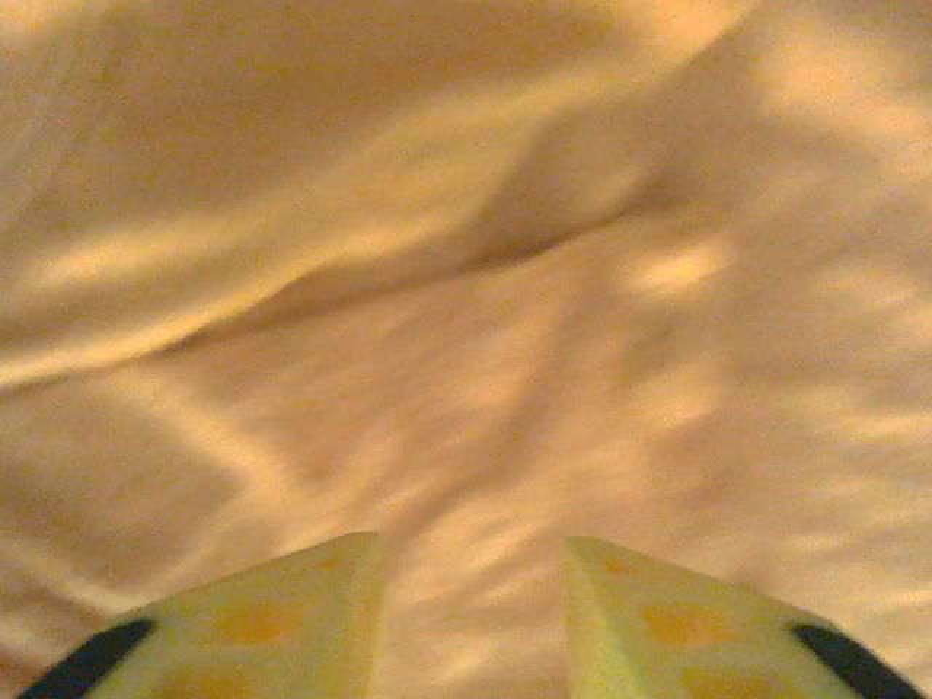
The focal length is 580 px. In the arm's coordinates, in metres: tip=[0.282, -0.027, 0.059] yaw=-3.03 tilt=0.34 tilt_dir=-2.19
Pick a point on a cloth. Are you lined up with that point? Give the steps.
Cloth: at (476, 283)
Going straight down, the gripper lands at: (419, 444)
Gap right in the picture ~ 0.016 m
Gap up in the picture ~ 0.041 m
Picture right, in the arm's axes = (cos(yaw), sin(yaw)) = (cos(-3.03), sin(-3.03)) = (-0.994, -0.111)
Picture up, in the arm's axes = (-sin(yaw), cos(yaw)) = (0.111, -0.994)
Move = gap right * picture right + gap up * picture up = 0.016 * (-0.994, -0.111) + 0.041 * (0.111, -0.994) = (-0.011, -0.043) m
New position = tip + move = (0.282, -0.027) + (-0.011, -0.043) = (0.271, -0.070) m
Distance to move = sqrt((-0.011)**2 + (-0.043)**2) = 0.044 m
Lined up (within 0.02 m)? 0.044 >= 0.02, so no
